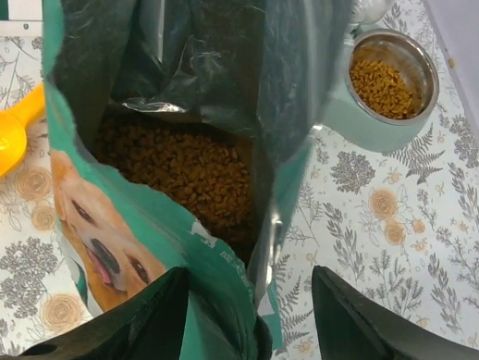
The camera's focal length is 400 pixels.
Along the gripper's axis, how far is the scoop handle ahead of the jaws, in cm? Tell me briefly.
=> 28.2 centimetres forward.
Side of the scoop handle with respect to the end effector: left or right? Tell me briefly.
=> I'd say left.
